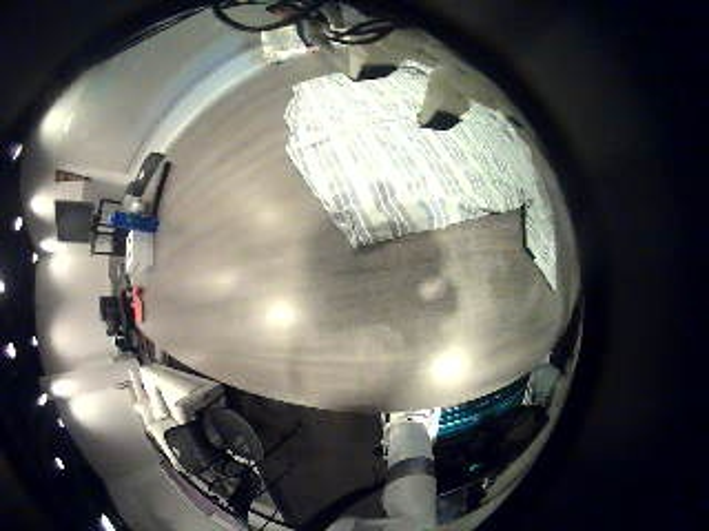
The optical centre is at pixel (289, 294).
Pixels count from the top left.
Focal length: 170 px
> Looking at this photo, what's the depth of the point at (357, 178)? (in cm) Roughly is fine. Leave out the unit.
22
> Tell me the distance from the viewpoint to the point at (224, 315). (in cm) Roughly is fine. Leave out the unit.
38
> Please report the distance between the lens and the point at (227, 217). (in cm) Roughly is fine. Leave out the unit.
37
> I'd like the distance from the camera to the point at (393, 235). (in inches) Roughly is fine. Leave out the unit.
8
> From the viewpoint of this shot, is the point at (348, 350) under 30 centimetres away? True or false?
true
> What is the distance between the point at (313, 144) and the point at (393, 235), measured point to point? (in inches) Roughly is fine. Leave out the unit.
9
